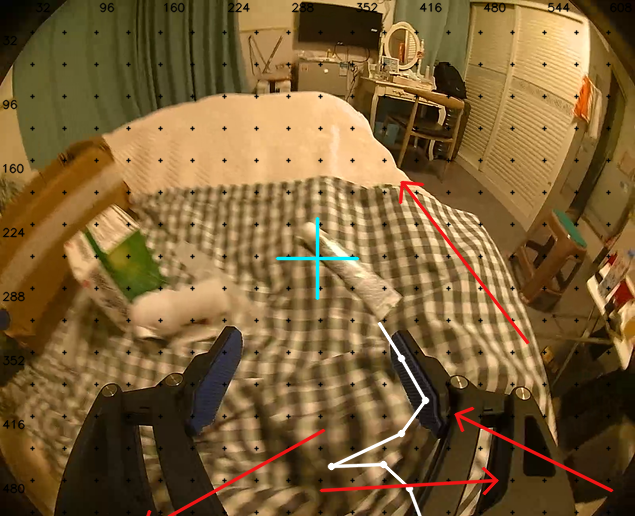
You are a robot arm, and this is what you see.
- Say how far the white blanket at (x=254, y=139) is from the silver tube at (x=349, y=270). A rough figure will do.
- It's about 356 millimetres.
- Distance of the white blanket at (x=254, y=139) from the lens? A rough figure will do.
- Somewhere near 424 millimetres.
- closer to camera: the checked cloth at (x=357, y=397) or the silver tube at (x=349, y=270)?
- The nearer one is the checked cloth.
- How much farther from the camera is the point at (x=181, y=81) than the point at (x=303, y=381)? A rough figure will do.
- Depth difference is 1395 millimetres.
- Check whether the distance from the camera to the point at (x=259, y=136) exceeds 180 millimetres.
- yes
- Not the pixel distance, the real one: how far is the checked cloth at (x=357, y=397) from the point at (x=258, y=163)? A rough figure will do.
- Approximately 376 millimetres.
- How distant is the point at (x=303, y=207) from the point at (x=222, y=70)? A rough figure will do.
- ~2315 millimetres
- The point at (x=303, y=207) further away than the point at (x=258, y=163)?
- no
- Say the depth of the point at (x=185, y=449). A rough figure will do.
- It's about 42 millimetres away.
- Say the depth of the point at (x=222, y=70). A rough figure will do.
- About 1573 millimetres.
